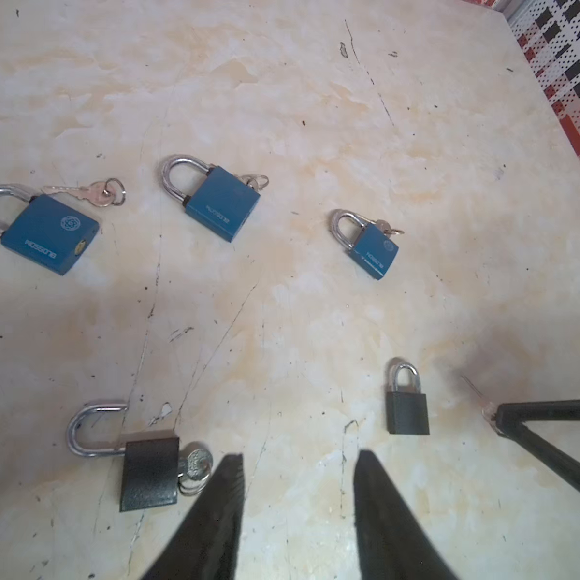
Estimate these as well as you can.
**If the black metal padlock near x=157, y=468 must leave the photo by the nearest side, which way does it travel, left or right?**
left

**In the camera's view, which way, right or left, should the black metal padlock near x=157, y=468 be pushed to move it away from the gripper?**
left

